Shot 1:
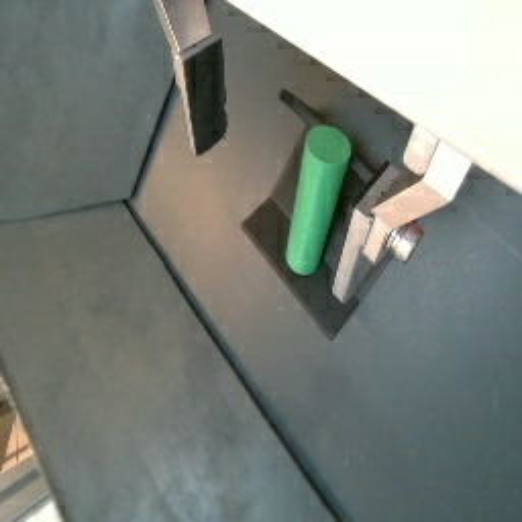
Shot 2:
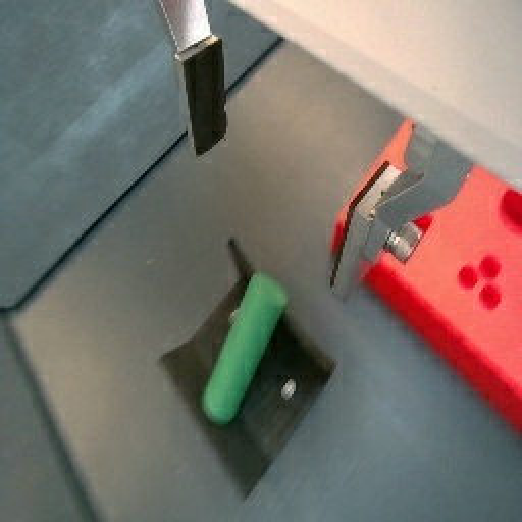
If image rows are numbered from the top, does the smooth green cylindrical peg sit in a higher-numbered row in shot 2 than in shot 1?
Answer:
yes
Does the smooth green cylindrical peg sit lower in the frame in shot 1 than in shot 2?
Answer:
no
